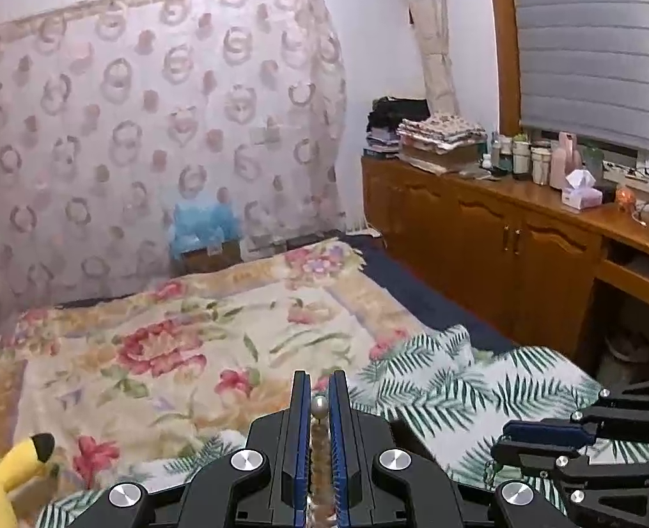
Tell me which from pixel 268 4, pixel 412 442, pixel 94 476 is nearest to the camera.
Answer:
pixel 412 442

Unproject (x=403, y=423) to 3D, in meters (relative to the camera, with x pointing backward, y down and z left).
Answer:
(-0.334, 0.145, -0.072)

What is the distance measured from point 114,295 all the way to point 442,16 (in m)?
2.376

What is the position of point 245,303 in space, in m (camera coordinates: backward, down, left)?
(-1.246, 0.126, 0.253)

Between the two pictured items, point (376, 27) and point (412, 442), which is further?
point (376, 27)

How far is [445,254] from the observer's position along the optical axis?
1843 millimetres

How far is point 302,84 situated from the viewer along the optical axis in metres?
1.987

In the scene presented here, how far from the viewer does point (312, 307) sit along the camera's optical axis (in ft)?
3.959

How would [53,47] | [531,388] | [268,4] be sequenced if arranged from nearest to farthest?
[531,388] → [53,47] → [268,4]

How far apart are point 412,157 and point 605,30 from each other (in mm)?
1189

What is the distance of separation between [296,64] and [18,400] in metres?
1.970

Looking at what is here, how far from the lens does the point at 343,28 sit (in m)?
1.977

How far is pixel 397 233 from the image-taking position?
2.187 m

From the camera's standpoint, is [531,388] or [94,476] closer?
[531,388]

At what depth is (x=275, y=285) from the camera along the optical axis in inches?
53.04

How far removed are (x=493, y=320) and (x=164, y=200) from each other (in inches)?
67.38

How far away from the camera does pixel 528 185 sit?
151.9 cm

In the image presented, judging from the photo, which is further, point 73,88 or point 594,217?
point 73,88

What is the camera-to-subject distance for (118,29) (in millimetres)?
1501

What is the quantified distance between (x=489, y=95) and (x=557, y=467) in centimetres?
207.0

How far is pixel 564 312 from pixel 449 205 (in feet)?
2.366

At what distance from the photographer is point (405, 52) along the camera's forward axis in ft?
7.151

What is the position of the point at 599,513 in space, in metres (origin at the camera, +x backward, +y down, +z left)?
(-0.119, 0.111, -0.126)
